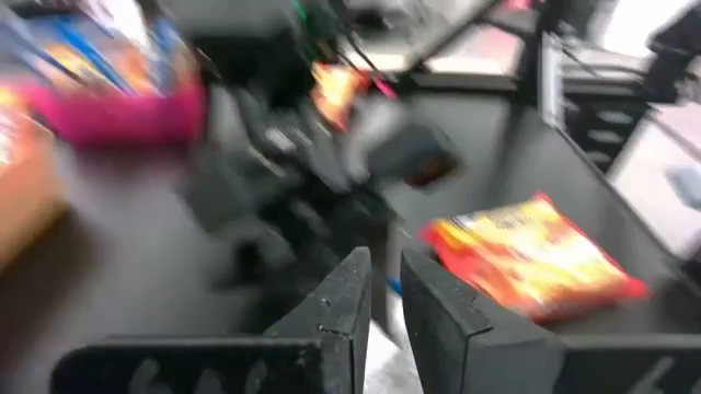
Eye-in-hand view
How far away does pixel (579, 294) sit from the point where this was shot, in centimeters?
26.2 centimeters
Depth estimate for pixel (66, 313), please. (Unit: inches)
10.5 inches
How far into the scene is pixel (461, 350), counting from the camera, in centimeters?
6.1 centimeters
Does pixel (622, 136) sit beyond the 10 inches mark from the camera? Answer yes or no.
yes
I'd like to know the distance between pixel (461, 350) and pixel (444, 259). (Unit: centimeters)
25.4 centimeters
